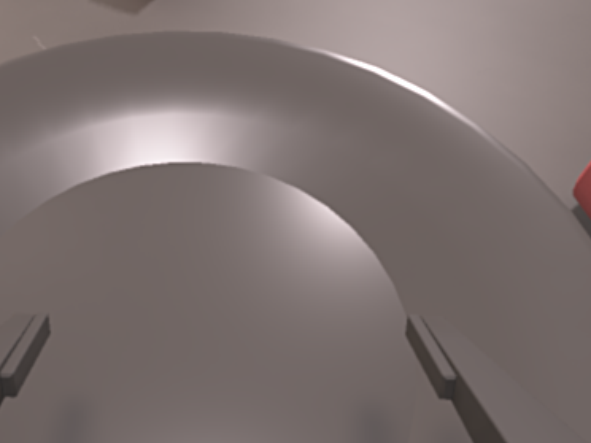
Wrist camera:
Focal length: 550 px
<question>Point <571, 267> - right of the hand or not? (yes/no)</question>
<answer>Yes</answer>
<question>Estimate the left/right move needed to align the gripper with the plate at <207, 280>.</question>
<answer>0.5 cm to the left</answer>
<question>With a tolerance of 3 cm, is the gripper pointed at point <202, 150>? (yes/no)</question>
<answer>Yes</answer>
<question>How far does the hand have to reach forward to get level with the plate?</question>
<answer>Around 3.2 cm</answer>
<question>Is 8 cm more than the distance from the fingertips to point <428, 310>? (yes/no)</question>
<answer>Yes</answer>
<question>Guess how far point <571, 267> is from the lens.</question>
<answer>Around 12.7 cm</answer>
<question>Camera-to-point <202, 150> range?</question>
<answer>Around 17.0 cm</answer>
